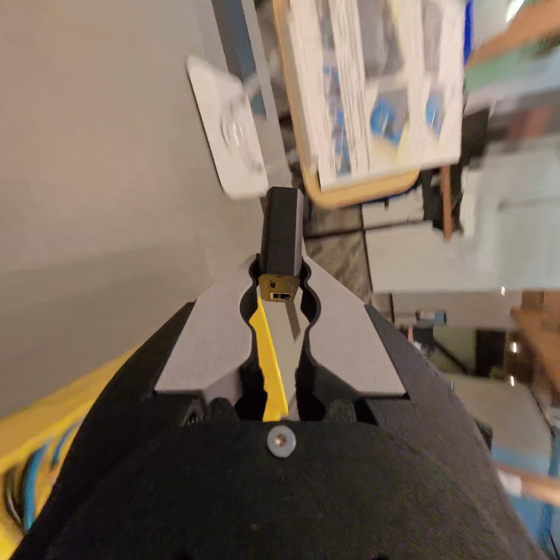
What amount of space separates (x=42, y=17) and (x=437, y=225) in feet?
6.236

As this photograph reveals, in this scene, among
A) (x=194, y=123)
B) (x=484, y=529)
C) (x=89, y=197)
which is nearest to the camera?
(x=484, y=529)

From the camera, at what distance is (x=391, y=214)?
13.407 feet

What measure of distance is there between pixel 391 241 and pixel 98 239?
186.55 inches

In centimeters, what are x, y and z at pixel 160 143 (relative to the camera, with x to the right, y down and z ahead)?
(-17.2, -19.7, 33.9)

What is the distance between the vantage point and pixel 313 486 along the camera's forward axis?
1.71 inches

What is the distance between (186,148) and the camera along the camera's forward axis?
37.7 cm

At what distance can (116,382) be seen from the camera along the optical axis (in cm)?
6.4

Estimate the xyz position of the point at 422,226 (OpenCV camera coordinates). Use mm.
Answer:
(2425, -908, 4007)

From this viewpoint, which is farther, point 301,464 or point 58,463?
point 58,463

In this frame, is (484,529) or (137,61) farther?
(137,61)

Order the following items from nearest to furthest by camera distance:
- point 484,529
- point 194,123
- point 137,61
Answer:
point 484,529 → point 137,61 → point 194,123

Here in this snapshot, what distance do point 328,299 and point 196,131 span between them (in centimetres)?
42.8

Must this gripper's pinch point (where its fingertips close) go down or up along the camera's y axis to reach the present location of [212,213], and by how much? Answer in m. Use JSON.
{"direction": "up", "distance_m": 0.103}

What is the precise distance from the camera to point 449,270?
4127 mm

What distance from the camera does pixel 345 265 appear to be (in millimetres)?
3547

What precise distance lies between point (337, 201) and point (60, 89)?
0.378m

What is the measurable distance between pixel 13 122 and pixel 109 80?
0.416 feet

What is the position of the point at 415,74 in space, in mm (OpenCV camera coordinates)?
(232, -352, 402)

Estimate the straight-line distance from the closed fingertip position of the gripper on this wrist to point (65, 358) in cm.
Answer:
25.1

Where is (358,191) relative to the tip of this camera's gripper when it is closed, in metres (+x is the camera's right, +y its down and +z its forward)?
(0.140, -0.144, 0.270)

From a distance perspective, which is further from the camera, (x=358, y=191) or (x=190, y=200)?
(x=358, y=191)

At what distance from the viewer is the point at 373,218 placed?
4.296 meters

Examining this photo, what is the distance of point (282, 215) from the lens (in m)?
0.123

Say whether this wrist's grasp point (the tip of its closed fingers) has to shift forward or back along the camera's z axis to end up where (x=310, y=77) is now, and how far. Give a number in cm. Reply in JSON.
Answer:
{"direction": "forward", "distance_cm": 20.2}

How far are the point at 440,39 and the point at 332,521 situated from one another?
2.190 ft

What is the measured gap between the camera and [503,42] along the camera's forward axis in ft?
5.744
